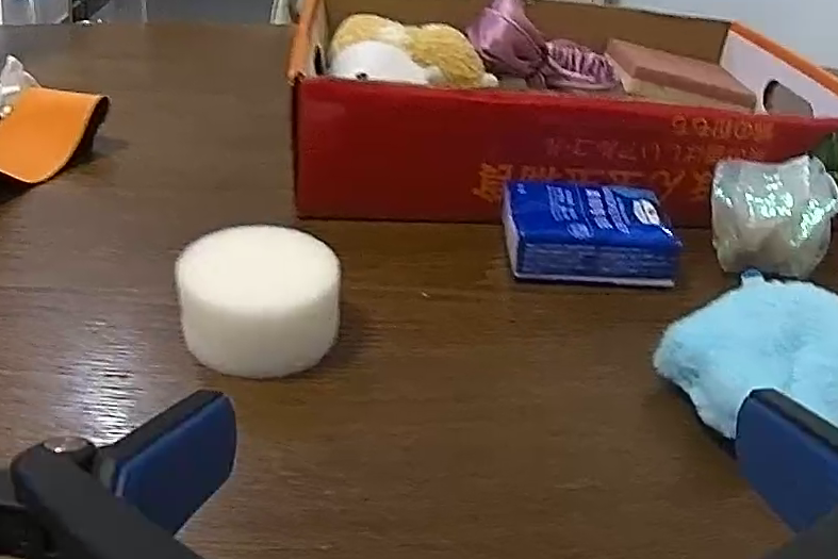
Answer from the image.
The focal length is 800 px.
quick check: the red cardboard box seen at x=382, y=151 or the light blue plush seen at x=797, y=339 closer to cam?
Answer:
the light blue plush
The white foam cylinder seen at x=258, y=291 width in m?
Answer:
about 0.057 meters
Distance, the red cardboard box seen at x=382, y=151 to the light blue plush seen at x=797, y=339 in m?
Answer:
about 0.200 meters
